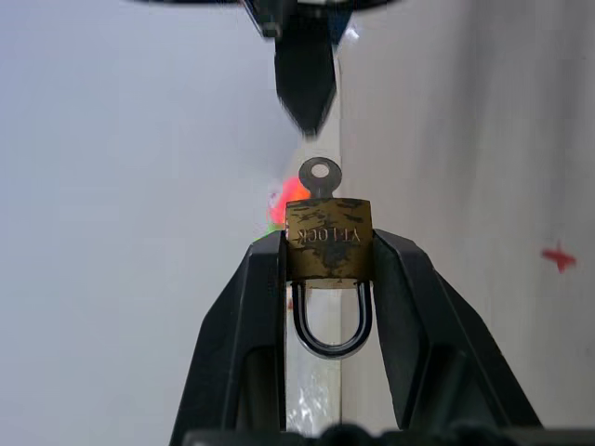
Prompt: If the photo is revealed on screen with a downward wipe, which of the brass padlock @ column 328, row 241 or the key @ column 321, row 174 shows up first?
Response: the key

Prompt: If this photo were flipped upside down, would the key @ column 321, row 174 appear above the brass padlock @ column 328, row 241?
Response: no

